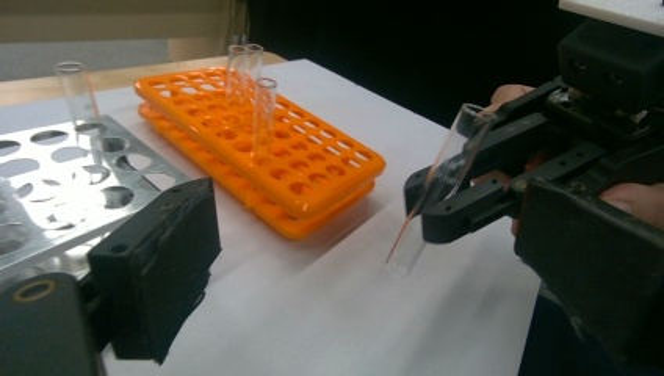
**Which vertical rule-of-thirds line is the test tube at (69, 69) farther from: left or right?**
Right

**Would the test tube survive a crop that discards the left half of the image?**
No

